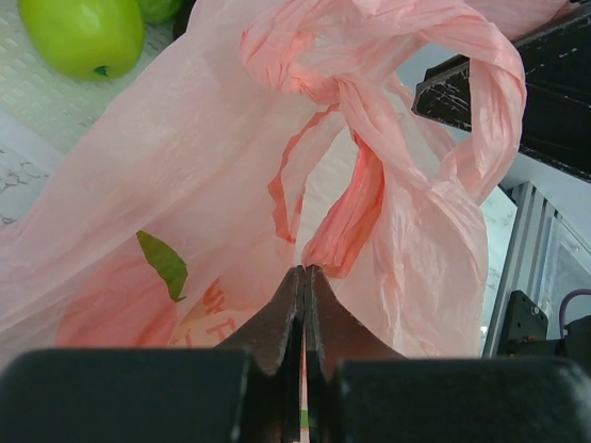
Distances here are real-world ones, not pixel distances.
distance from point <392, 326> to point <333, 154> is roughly 33.5 centimetres
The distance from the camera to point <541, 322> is 53.9 centimetres.
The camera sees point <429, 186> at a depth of 12.0 centimetres.
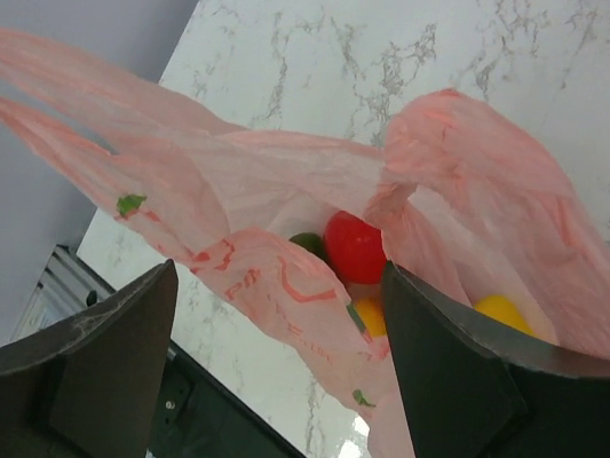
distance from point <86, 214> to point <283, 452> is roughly 56.1 centimetres
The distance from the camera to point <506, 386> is 6.9 centimetres.
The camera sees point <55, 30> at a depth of 64.0 centimetres.
